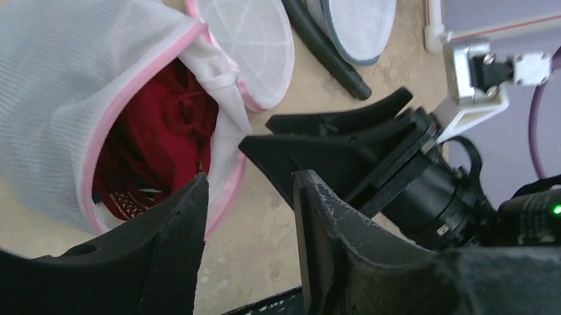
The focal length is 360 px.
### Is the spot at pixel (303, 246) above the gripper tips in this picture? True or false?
False.

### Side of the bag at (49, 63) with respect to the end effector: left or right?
That's left.

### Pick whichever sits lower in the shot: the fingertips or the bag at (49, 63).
In the shot, the fingertips appear lower than the bag at (49, 63).

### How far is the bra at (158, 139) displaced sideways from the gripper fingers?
Just about 7.0 centimeters left.

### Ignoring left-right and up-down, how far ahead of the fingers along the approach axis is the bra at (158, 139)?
That'd be 6.9 centimeters.

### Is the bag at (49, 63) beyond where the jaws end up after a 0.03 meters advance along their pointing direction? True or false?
True.

